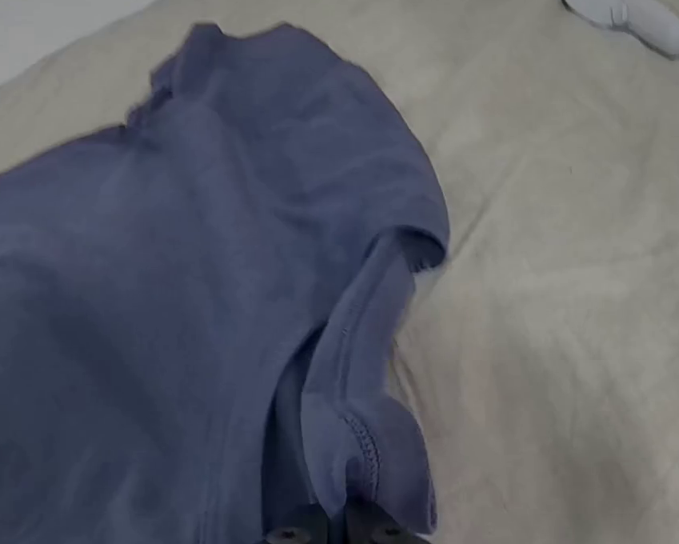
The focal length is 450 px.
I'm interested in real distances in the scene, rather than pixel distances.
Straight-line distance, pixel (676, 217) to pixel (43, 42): 121.4 centimeters.
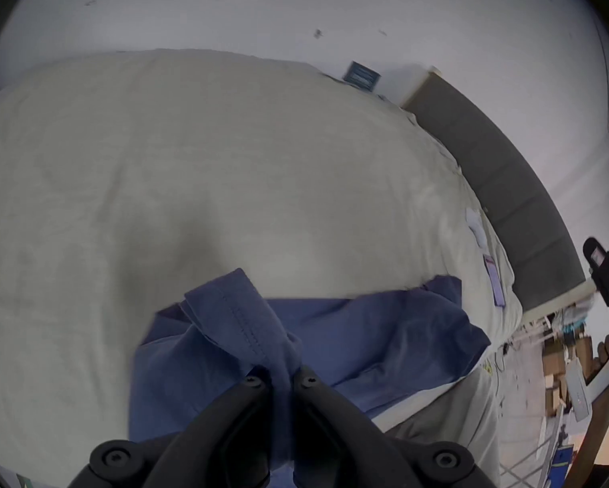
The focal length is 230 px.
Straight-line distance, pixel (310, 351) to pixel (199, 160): 28.8 centimeters.
